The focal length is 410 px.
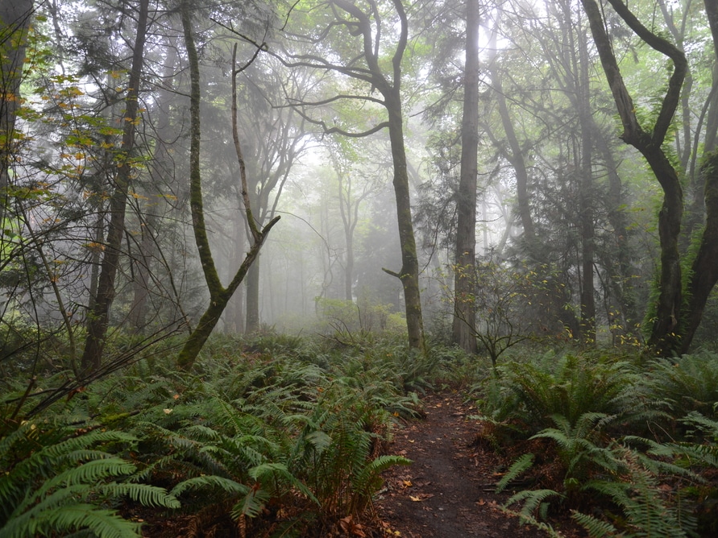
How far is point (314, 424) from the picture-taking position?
3166mm

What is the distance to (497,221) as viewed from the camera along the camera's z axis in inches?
1964

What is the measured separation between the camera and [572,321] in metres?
13.1

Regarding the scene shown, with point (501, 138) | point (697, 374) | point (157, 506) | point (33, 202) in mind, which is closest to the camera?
point (157, 506)

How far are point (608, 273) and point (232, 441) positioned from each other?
1359 cm

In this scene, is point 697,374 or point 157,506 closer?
point 157,506

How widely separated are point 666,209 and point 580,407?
4.80 meters

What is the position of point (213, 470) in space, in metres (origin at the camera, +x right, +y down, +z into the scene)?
(-1.04, 1.45, 2.94)

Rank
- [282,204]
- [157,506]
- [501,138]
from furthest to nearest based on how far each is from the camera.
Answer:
[282,204], [501,138], [157,506]

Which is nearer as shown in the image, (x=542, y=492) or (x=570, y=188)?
(x=542, y=492)

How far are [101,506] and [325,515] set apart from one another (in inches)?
55.6

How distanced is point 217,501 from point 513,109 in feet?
70.4

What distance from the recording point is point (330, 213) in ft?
130

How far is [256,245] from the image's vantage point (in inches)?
222

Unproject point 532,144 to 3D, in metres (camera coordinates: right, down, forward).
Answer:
(7.23, -5.19, 17.10)

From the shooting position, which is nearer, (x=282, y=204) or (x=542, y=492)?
(x=542, y=492)

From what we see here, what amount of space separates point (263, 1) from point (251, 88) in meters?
7.60

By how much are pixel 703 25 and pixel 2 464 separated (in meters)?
21.0

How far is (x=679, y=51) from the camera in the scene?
6.46 meters

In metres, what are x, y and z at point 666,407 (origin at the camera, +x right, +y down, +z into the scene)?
(3.28, 1.48, 4.38)

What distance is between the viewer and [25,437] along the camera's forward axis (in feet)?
8.07

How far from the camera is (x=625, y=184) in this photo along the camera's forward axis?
1693 centimetres

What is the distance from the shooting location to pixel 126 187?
262 inches
